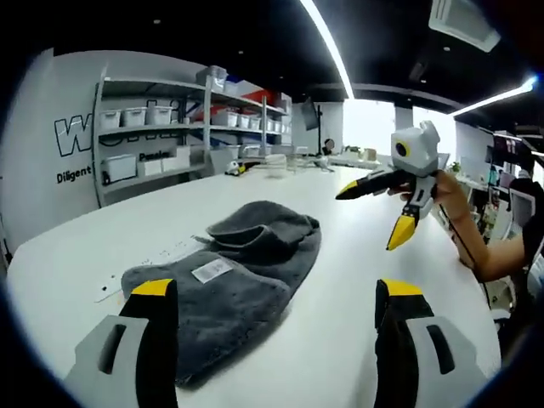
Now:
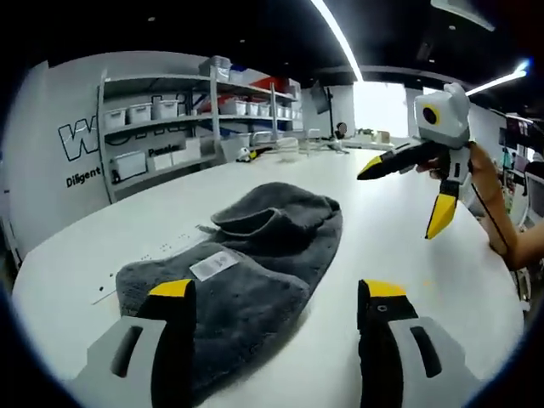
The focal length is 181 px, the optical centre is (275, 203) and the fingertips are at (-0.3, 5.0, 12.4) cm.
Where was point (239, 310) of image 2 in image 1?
[236, 305]
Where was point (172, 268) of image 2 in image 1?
[177, 272]
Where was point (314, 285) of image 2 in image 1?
[294, 289]
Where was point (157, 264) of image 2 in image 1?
[160, 268]
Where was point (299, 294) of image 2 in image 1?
[283, 294]
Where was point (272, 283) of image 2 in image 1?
[262, 285]
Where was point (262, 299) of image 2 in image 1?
[255, 297]
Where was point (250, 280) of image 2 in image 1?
[244, 282]
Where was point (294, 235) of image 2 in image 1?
[279, 248]
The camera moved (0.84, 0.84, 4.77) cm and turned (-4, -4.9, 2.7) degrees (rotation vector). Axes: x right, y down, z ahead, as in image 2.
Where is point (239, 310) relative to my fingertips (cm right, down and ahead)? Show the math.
In image 1: (236, 305)
Lens distortion: large, but it mostly cancels out here
Without the rotation = (236, 305) rotated by (4, 4.9, -2.7) degrees = (257, 289)
Disparity in y = 289 − 310 = -21 px
Pixels from centre = 289 − 203 = 86 px
Depth = (focal length × move down − pixels from centre × move ahead) / disparity = (181 × 0.84 − 86 × 4.77) / (-21) = (152.04 − 410.22) / (-21) = -258.18 / (-21) = 12.3 cm
Right of the camera ≈ -2.9 cm
Down from the camera ≈ 8.5 cm
From the fingertips = (right, down, depth) − fingertips = (-2.9, 8.5, 12.3) − (-0.3, 5.0, 12.4) = (-2.6, 3.5, -0.1) cm
Between the fingers? no
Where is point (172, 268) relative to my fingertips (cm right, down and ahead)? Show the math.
In image 1: (177, 272)
Lens distortion: large, but it mostly cancels out here
Without the rotation = (177, 272) rotated by (4, 4.9, -2.7) degrees = (201, 259)
Disparity in x = 201 − 172 = 29 px
Pixels from centre = 201 − 275 = -74 px
Depth = (focal length × move right − pixels from centre × move ahead) / disparity = (181 × 0.84 − (-74) × 4.77) / 29 = (152.04 − (-352.98)) / 29 = 505.02 / 29 = 17.4 cm
Right of the camera ≈ -11.8 cm
Down from the camera ≈ 7.4 cm
From the fingertips = (right, down, depth) − fingertips = (-11.8, 7.4, 17.4) − (-0.3, 5.0, 12.4) = (-11.5, 2.4, 5.0) cm
Between the fingers? no
